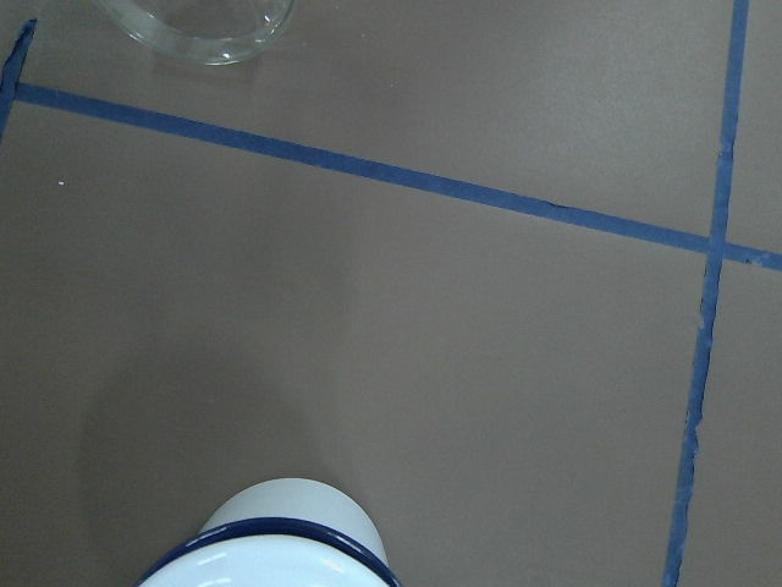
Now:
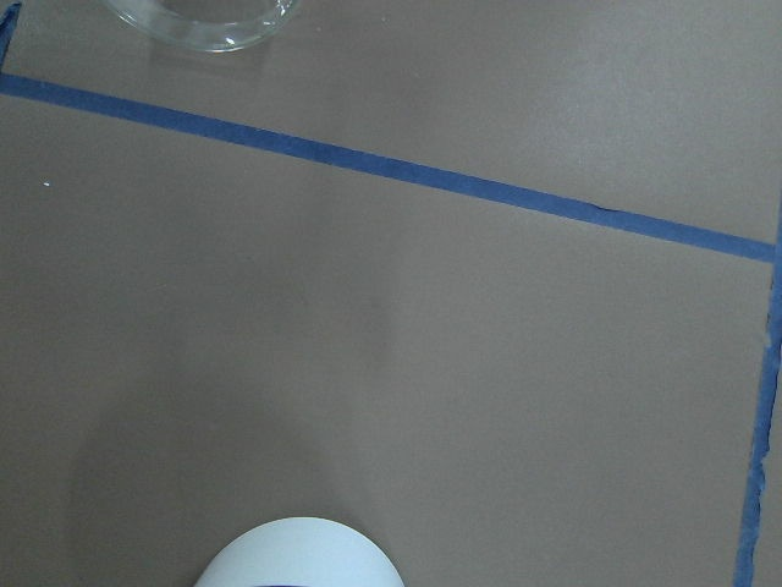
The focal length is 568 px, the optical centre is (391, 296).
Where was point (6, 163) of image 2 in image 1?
[25, 163]
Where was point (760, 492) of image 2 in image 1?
[694, 455]
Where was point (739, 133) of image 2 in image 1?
[679, 139]
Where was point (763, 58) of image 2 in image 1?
[701, 71]
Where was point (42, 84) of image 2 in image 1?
[56, 93]
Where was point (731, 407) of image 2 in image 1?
[669, 381]
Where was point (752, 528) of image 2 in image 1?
[686, 487]
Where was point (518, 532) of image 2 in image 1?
[480, 490]
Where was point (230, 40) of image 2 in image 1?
[226, 55]
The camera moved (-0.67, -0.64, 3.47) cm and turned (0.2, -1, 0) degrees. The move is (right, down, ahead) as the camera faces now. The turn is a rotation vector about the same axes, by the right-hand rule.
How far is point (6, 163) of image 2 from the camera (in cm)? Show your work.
Match in image 1: (25, 163)
Lens distortion: small
With the camera's turn undone = (25, 163) rotated by (-0.2, 1, 0) degrees = (39, 167)
Disparity in x = 39 - 6 = 33 px
Pixels from centre = 39 - 391 = -352 px
Depth = (focal length * move right - pixels from centre * move ahead) / disparity = (568 * (-0.67) - (-352) * 3.47) / 33 = (-380.56 - (-1221.44)) / 33 = 840.88 / 33 = 25.5 cm
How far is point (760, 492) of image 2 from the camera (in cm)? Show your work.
Match in image 1: (694, 455)
Lens distortion: small
With the camera's turn undone = (694, 455) rotated by (-0.2, 1, 0) degrees = (707, 459)
Disparity in x = 707 - 760 = -53 px
Pixels from centre = 707 - 391 = 316 px
Depth = (focal length * move right - pixels from centre * move ahead) / disparity = (568 * (-0.67) - 316 * 3.47) / (-53) = (-380.56 - 1096.52) / (-53) = -1477.08 / (-53) = 27.9 cm
